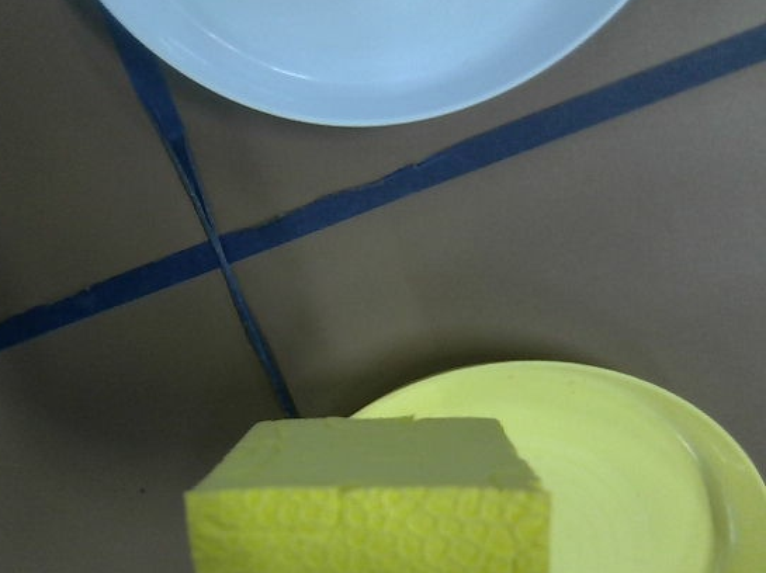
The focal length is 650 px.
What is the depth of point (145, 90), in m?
0.21
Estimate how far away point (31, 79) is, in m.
0.21
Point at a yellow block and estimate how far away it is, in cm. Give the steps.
Position in the image: (366, 555)
Edges: (190, 541), (548, 541)
Size in the image = 548 - 190 = 358 px
Actual size ≈ 6.5 cm
Depth = focal length * actual size / size in the image = 650 * 6.5 / 358 = 11.8 cm
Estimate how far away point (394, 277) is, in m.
0.23
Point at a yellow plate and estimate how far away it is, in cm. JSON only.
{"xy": [633, 471], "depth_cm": 24.4}
